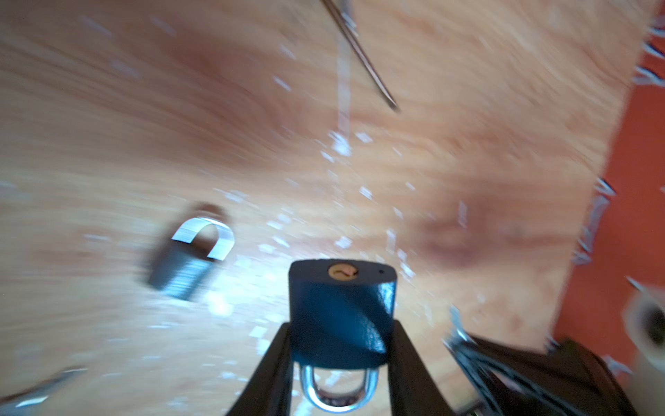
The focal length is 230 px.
the held padlock at column 342, row 313 ↔ the point at column 234, row 178 distance:
11.3 centimetres.
estimated depth of the held padlock at column 342, row 313:
7.8 centimetres.
the point at column 159, row 390 z-depth:
16.1 centimetres.
